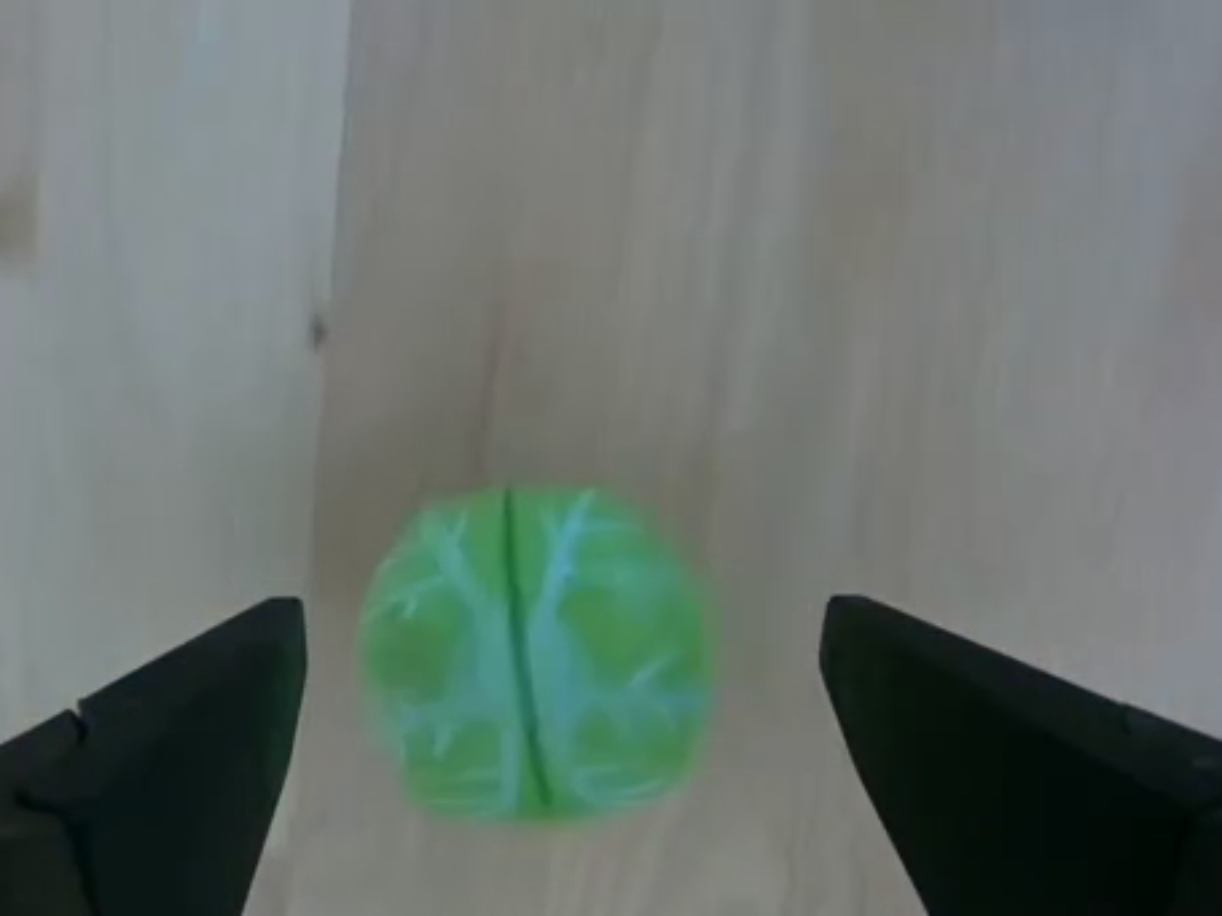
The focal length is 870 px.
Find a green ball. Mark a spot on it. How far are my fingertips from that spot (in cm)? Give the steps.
Where the fingertips would meet: at (574, 644), depth ≈ 11.0 cm
Green ball: at (535, 629), depth ≈ 11.8 cm
Forward = object depth - fingertip depth = 11.8 - 11.0 = 0.8 cm
Right of the fingertips ≈ -0.4 cm
Down from the fingertips ≈ 0.0 cm
Straight-line distance = sqrt(forward^2 + right^2 + down^2) = sqrt(0.8^2 + (-0.4)^2 + 0.0^2) = 0.9 cm
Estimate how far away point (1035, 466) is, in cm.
15.0
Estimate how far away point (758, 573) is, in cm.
15.0
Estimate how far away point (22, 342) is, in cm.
13.7
